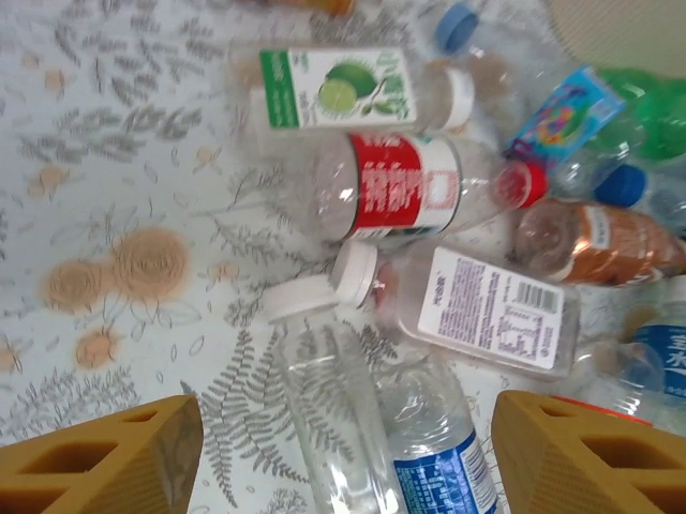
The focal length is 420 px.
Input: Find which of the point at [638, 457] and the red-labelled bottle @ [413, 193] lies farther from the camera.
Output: red-labelled bottle @ [413, 193]
